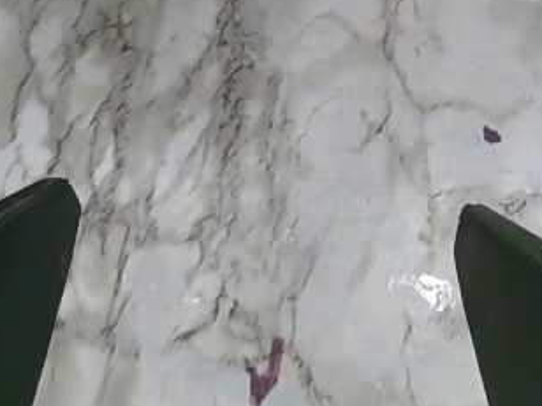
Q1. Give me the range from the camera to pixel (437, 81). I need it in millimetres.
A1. 319 millimetres

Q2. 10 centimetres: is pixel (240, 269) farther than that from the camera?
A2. Yes

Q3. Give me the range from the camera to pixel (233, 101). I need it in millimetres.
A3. 305 millimetres

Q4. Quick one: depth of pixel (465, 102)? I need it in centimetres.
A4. 31.8 centimetres

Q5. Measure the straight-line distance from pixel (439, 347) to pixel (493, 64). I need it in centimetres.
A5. 13.7 centimetres

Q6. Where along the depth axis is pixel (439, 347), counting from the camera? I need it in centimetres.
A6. 28.8 centimetres

